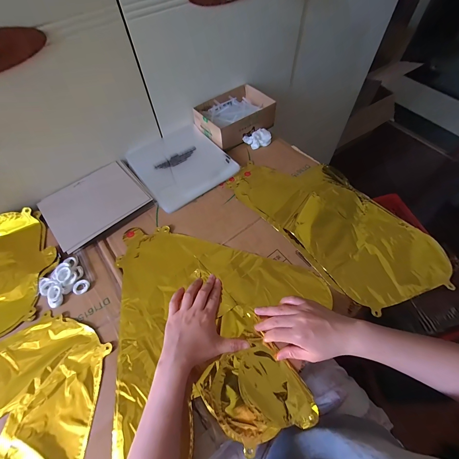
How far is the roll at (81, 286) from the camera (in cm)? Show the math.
Edge pixels: (72, 287), (89, 287)
Actual size: about 3.1 cm
Size in the image = 89 - 72 = 17 px
Focal length: about 240 px
Depth = focal length * actual size / size in the image = 240 * 3.1 / 17 = 43.8 cm
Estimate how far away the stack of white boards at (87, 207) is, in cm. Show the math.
Edge pixels: (51, 231), (133, 177)
Actual size: about 21.7 cm
Size in the image = sqrt((133 - 51)^2 + (231 - 177)^2) = 98 px
Depth = focal length * actual size / size in the image = 240 * 21.7 / 98 = 53.1 cm
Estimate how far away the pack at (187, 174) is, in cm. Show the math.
Edge pixels: (145, 186), (215, 144)
Actual size: about 20.0 cm
Size in the image = sqrt((215 - 145)^2 + (186 - 144)^2) = 82 px
Depth = focal length * actual size / size in the image = 240 * 20.0 / 82 = 58.5 cm
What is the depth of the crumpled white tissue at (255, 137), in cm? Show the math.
Edge pixels: (244, 142), (269, 131)
Actual size: about 7.1 cm
Size in the image = sqrt((269 - 244)^2 + (142 - 131)^2) = 27 px
Depth = focal length * actual size / size in the image = 240 * 7.1 / 27 = 63.1 cm
